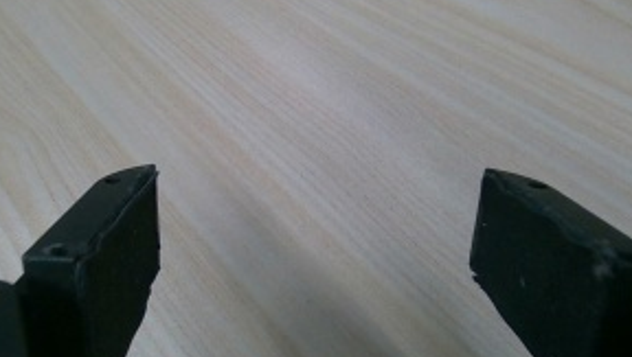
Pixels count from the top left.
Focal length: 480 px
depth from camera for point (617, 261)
68 millimeters
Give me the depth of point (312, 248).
137 millimeters
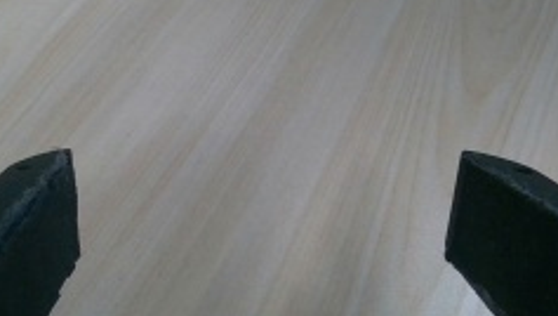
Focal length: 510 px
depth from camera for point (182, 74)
188 millimeters
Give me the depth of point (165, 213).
156 millimeters
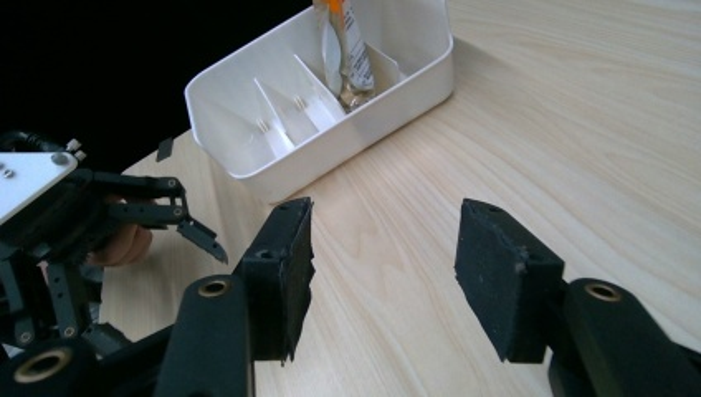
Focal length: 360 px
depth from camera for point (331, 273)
271 millimeters
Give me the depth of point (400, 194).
294 millimeters
